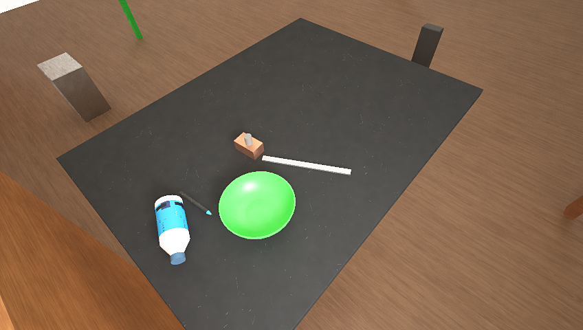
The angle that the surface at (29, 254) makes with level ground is 90°.
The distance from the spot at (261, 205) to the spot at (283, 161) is 0.146m.
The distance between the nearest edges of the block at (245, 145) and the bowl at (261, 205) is 0.081m.
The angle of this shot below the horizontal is 52°.
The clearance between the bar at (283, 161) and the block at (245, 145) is 0.012m.
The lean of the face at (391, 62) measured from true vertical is 90°.
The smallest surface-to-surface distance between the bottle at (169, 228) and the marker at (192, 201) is 0.017m.
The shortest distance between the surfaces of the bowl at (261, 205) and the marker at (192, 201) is 0.041m.
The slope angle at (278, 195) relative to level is 36°.
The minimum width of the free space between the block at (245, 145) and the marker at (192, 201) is 0.189m.
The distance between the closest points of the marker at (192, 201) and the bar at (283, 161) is 0.199m.
